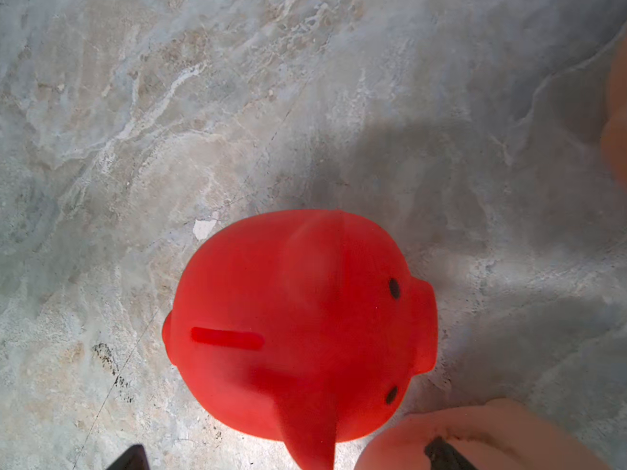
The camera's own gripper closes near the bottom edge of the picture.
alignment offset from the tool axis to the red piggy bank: 0.2 in right / 1.0 in up
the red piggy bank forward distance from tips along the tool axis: 1.2 in
